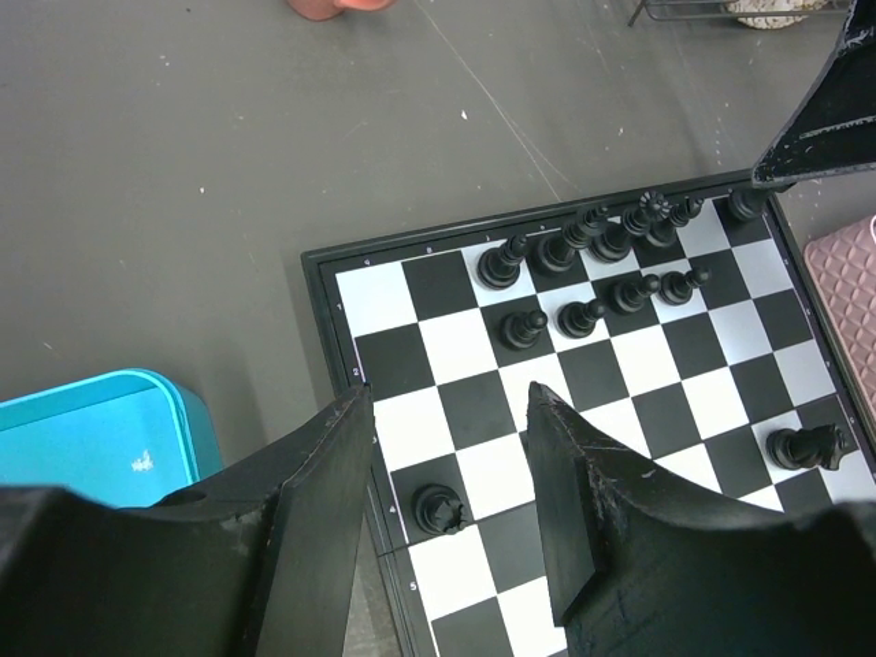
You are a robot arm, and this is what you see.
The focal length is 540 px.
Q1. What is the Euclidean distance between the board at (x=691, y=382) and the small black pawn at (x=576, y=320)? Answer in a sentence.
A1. Measured point to point, the board at (x=691, y=382) and the small black pawn at (x=576, y=320) are 8.3 cm apart.

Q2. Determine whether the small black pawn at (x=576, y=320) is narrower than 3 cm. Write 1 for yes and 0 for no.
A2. 1

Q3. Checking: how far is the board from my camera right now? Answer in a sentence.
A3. The board is at a depth of 31.4 cm.

